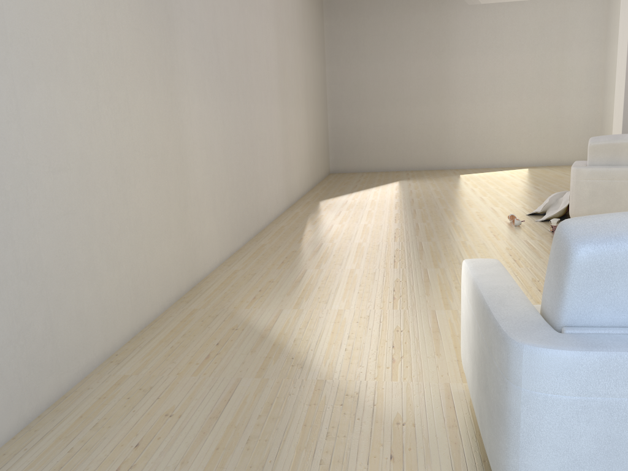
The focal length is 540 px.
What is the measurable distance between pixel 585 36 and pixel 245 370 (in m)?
10.6

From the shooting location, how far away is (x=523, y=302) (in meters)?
1.54

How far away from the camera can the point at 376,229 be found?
551 centimetres

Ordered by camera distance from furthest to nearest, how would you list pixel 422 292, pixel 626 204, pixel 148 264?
pixel 626 204 → pixel 422 292 → pixel 148 264

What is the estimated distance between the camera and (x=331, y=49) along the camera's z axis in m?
11.1

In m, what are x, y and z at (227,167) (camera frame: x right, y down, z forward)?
(-0.74, -0.58, 4.63)

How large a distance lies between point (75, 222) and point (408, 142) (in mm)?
9544

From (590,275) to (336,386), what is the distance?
1.30 meters

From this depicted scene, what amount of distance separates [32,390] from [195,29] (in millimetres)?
2789

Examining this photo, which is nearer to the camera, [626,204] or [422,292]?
[422,292]

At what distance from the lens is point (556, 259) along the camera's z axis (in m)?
1.35

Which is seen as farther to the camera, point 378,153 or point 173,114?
point 378,153

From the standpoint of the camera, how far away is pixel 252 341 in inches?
111

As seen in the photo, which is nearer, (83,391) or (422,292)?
(83,391)

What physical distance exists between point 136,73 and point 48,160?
0.99 meters

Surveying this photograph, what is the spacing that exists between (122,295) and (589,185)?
4.13m

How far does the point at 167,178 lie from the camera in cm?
343

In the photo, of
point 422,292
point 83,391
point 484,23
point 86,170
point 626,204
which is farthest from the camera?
point 484,23

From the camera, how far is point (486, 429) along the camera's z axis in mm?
1566

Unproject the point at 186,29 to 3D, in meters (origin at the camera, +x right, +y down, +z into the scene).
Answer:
(-0.89, -1.43, 3.78)

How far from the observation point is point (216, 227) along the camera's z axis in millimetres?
4341

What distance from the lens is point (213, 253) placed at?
4.25 meters

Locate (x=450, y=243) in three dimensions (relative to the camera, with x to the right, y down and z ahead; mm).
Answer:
(1198, 67, 4774)
